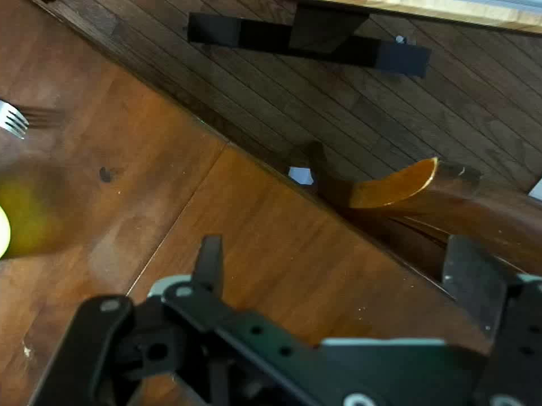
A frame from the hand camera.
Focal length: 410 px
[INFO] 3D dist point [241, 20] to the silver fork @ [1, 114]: 86 cm
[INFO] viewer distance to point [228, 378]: 10 cm
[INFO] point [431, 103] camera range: 124 cm
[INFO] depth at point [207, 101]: 124 cm
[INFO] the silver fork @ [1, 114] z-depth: 46 cm
